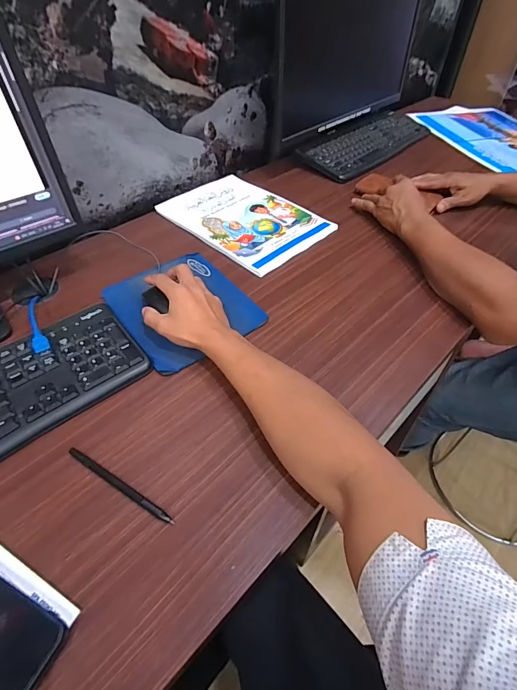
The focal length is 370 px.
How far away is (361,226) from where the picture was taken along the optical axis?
703 millimetres

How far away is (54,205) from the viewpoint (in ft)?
1.683

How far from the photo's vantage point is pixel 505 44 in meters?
1.193

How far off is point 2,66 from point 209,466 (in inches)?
19.32

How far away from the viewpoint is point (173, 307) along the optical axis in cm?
47.5

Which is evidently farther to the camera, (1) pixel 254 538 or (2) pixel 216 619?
(1) pixel 254 538

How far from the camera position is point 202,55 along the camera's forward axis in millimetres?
670

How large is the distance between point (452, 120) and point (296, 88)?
1.899 ft

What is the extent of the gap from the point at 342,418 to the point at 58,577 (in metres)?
0.286

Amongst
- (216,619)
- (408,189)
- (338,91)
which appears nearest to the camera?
(216,619)

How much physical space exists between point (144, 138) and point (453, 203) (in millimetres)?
617

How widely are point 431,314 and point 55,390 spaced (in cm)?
51.5

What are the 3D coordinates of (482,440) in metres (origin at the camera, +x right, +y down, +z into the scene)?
(0.729, 0.309, 1.177)

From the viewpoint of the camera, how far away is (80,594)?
0.323 metres

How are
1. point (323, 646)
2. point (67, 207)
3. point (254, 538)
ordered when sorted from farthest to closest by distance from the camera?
point (67, 207) > point (323, 646) > point (254, 538)

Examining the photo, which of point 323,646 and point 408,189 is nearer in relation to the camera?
point 323,646

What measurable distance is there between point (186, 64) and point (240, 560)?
0.790 meters

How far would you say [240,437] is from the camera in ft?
1.359

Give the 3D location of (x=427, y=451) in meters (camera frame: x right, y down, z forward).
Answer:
(0.557, 0.348, 1.197)

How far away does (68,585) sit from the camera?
1.073ft

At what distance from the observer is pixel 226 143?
0.816 metres

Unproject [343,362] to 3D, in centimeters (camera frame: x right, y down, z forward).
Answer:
(11.4, 2.2, 48.2)

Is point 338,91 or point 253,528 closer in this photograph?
point 253,528
